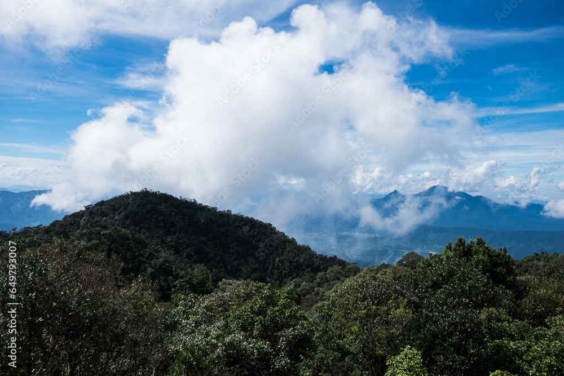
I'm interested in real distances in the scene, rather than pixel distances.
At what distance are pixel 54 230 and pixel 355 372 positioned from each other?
7508cm

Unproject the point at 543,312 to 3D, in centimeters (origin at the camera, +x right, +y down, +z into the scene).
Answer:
(1976, 940, 2081)

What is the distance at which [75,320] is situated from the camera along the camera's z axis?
10086 millimetres

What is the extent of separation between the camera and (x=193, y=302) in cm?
2067

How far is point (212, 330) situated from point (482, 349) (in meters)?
13.6

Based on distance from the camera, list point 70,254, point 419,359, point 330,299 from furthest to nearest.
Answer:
1. point 330,299
2. point 70,254
3. point 419,359

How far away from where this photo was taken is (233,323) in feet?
51.0

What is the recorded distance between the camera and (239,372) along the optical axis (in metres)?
13.5

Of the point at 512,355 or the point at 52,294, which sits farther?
the point at 512,355

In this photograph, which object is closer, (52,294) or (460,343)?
(52,294)

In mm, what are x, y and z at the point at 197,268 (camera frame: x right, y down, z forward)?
(-21069, 19879, 68500)

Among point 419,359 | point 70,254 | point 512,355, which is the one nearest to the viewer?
point 419,359

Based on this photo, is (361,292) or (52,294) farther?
(361,292)

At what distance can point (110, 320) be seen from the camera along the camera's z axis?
37.3 ft

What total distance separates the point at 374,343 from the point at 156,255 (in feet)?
199

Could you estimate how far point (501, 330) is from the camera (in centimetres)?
1641

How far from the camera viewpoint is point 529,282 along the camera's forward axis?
31906 mm

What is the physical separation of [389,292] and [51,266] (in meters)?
19.5

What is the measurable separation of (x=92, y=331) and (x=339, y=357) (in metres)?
10.7

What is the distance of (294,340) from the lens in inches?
610

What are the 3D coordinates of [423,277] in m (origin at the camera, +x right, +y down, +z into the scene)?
(12.09, 7.63, 23.62)

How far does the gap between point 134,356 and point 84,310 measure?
399 cm

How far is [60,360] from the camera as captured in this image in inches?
374
